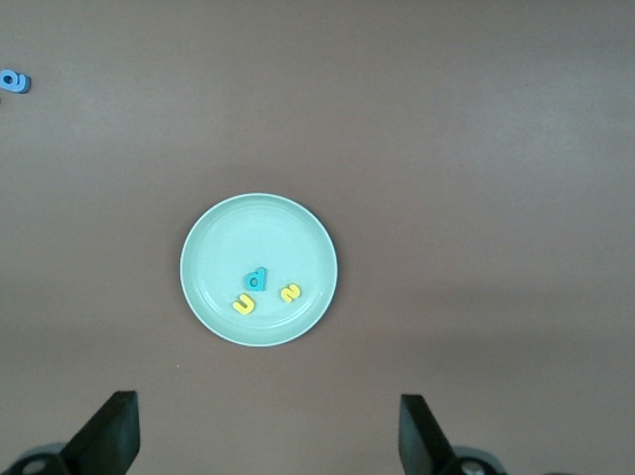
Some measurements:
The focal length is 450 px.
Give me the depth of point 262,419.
Approximately 61 cm
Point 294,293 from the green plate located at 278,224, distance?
Approximately 9 cm
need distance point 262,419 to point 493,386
Approximately 32 cm
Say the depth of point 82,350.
Approximately 59 cm
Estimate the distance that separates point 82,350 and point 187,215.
Approximately 24 cm
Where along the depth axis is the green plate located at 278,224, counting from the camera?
Approximately 57 cm
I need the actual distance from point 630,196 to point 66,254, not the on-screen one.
Approximately 74 cm
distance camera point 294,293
Approximately 58 cm
